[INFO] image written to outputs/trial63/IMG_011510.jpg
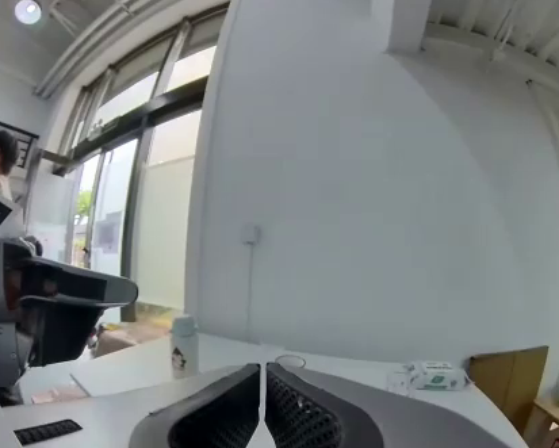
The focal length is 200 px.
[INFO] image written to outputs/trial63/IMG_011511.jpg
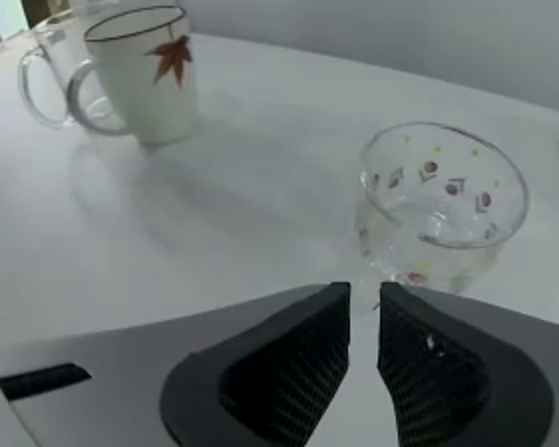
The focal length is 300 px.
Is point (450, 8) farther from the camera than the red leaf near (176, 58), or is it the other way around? point (450, 8)
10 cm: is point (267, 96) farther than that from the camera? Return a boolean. True
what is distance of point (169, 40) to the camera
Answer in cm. 18.1
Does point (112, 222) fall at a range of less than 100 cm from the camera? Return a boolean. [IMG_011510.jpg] False
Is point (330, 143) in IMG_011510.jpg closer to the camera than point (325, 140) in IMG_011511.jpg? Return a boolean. False
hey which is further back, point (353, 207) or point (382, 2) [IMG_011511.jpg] point (382, 2)
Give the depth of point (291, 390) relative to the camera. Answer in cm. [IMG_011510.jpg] 7.0
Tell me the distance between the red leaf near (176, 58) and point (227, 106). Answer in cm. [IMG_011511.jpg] 8.5
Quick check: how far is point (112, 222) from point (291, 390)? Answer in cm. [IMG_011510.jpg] 237.9
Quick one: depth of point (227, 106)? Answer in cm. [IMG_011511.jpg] 27.3
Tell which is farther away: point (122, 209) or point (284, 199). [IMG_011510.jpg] point (122, 209)
